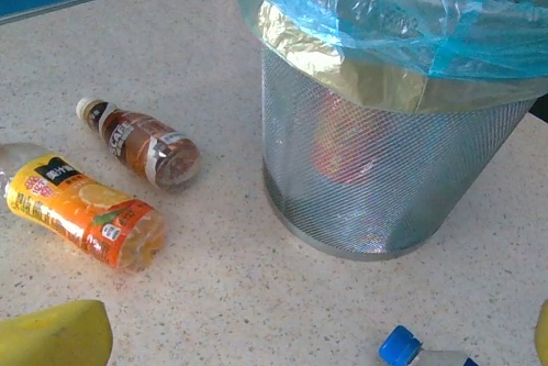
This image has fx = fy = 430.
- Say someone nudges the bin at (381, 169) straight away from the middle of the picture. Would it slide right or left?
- right
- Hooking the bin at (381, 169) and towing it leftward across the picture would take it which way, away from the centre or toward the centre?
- toward the centre
